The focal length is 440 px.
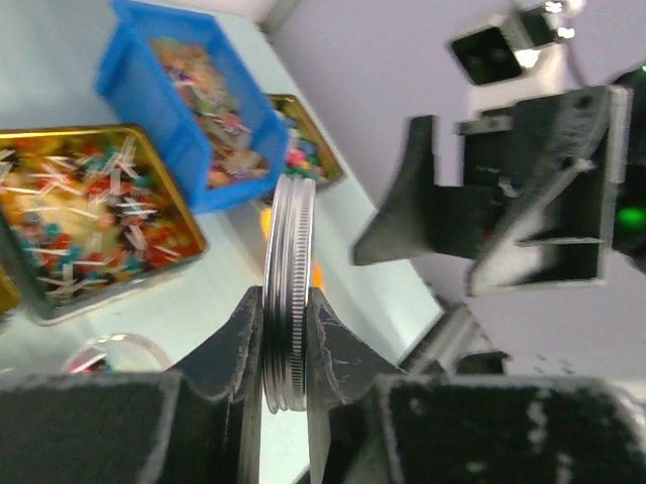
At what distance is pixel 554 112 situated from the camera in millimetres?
246

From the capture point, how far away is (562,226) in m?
0.24

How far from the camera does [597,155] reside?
0.23 meters

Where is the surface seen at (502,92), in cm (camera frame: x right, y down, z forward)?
(11.7, -9.9, 29.3)

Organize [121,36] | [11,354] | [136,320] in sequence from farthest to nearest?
[121,36] → [136,320] → [11,354]

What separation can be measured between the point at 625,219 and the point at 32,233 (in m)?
0.48

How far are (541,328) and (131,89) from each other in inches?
31.36

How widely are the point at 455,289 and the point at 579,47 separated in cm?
46.6

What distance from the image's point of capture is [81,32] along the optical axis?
1.795ft

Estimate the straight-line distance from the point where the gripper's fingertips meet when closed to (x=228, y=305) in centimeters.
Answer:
37.5

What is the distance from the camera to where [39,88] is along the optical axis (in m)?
0.47

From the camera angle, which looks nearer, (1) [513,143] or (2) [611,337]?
(1) [513,143]

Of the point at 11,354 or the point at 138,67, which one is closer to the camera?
the point at 11,354

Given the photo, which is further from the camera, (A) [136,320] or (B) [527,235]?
(A) [136,320]

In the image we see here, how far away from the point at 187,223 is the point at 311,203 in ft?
1.17

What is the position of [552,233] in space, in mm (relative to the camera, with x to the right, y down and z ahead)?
(119, -4, 234)

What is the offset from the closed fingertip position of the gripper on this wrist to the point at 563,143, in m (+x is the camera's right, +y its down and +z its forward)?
(0.134, -0.068, 0.079)

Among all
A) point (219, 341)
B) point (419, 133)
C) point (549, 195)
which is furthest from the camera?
point (419, 133)

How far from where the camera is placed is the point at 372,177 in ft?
3.04

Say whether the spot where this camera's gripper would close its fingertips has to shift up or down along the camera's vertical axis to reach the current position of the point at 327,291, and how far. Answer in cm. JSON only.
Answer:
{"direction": "down", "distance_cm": 5.5}

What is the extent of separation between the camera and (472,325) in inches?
34.68

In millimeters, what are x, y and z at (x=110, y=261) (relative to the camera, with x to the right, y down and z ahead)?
(-213, 20, 419)

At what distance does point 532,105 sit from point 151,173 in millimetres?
384

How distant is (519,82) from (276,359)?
9.96 inches

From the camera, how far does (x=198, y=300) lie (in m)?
0.48

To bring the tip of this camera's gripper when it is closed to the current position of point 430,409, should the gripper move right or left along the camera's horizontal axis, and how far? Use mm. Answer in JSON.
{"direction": "right", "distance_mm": 21}

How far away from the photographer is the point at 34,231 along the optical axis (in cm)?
37.9
